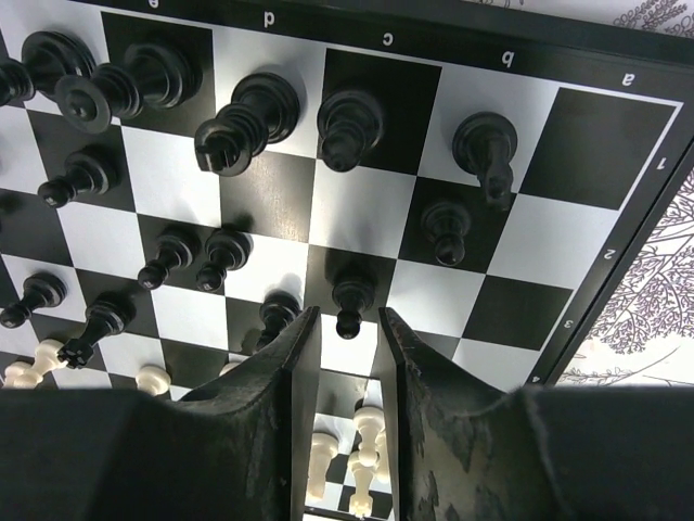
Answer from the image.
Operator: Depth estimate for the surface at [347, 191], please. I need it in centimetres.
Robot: Looks like 13.7 cm.
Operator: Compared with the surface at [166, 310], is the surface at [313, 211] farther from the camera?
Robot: no
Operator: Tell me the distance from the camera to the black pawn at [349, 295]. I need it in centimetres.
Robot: It's about 15.2 cm away.
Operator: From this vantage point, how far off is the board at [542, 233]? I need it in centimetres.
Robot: Its depth is about 13.7 cm.
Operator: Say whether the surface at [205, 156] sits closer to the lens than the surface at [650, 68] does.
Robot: yes
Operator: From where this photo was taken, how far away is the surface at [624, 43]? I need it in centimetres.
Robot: The surface at [624, 43] sits about 10.5 cm away.
